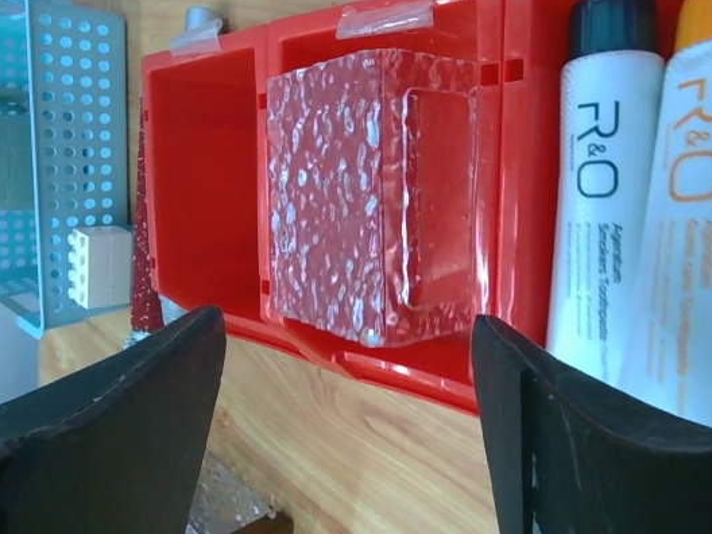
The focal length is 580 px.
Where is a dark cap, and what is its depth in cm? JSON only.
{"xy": [615, 14], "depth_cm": 17.2}
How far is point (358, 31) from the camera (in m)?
0.223
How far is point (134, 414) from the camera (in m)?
0.093
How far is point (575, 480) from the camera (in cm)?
7.3
